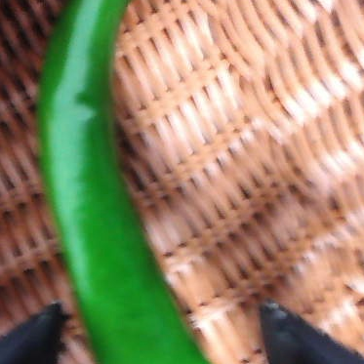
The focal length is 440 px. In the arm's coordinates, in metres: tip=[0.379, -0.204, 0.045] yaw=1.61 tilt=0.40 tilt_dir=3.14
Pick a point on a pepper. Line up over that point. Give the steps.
Pepper: pixel (105, 256)
Spot straight below the gripper: (165, 332)
Gap right in the picture ≈ -0.016 m
Gap up in the picture ≈ 0.022 m
Picture right, in the arm's axes = (cos(yaw), sin(yaw)) = (cos(1.61), sin(1.61)) = (-0.039, 0.999)
Picture up, in the arm's axes = (-sin(yaw), cos(yaw)) = (-0.999, -0.039)
Move = gap right * picture right + gap up * picture up = -0.016 * (-0.039, 0.999) + 0.022 * (-0.999, -0.039) = (-0.021, -0.017) m
Goal = tip + move = (0.379, -0.204) + (-0.021, -0.017) = (0.358, -0.221) m
Distance to move = sqrt((-0.021)^2 + (-0.017)^2) = 0.027 m
Lined up before moving (within 0.02 m)? 0.027 >= 0.02, so no
